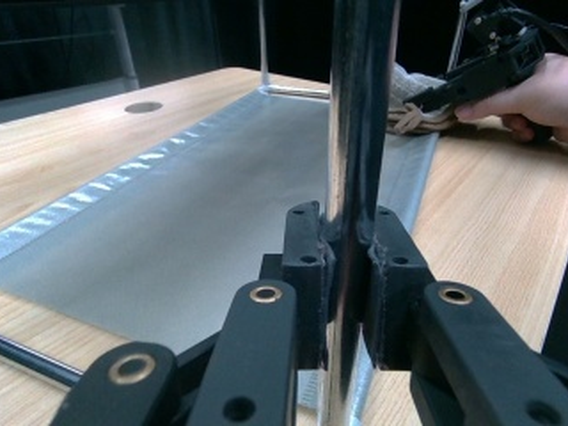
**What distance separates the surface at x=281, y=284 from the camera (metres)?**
I'd estimate 0.076 metres.

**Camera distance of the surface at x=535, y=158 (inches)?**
Estimated at 15.0 inches.

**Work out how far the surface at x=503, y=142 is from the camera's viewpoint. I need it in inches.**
The camera is 16.4 inches from the surface at x=503, y=142.

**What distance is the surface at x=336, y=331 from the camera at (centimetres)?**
8.8 centimetres, roughly.

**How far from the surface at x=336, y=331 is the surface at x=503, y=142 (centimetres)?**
About 41.4 centimetres, straight-line.

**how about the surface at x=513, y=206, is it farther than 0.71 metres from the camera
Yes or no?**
no

